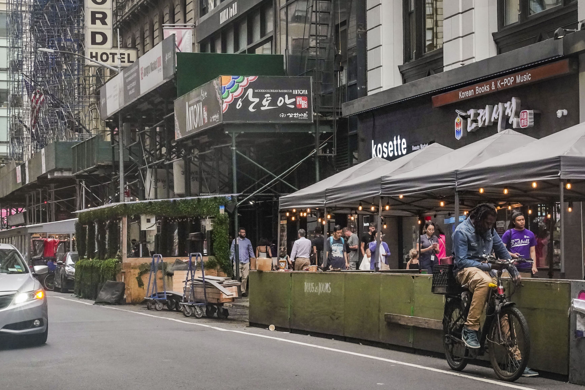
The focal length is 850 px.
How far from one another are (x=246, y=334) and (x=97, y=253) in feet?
41.1

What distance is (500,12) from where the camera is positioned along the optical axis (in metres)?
19.0

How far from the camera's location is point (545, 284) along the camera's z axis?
942cm

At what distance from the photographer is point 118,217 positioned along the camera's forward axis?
2377 centimetres

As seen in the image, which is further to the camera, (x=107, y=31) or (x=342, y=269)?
(x=107, y=31)

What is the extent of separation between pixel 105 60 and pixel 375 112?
21.0 metres

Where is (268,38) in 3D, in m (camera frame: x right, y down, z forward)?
(-0.85, -5.57, 30.37)

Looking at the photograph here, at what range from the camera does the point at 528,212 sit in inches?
658

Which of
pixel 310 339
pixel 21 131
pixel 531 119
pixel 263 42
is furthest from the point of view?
pixel 21 131

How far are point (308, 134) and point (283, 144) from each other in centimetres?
162

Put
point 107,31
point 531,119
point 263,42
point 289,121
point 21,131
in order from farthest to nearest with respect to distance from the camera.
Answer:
1. point 21,131
2. point 107,31
3. point 263,42
4. point 289,121
5. point 531,119

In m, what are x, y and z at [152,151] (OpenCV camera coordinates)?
(-6.13, -1.89, 37.34)

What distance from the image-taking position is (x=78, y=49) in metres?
48.0

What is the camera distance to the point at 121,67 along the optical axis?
4055 cm

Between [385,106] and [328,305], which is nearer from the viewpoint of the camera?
[328,305]

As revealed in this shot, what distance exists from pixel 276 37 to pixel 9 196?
35818 millimetres

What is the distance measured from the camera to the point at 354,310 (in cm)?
1292

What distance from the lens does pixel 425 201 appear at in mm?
16707

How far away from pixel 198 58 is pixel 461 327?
2008 centimetres

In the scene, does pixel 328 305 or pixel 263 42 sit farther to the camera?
pixel 263 42

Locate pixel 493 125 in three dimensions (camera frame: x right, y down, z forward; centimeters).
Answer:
(432, -150, 1838)

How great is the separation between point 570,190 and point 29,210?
53.6 m

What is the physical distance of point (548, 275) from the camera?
12.9 meters
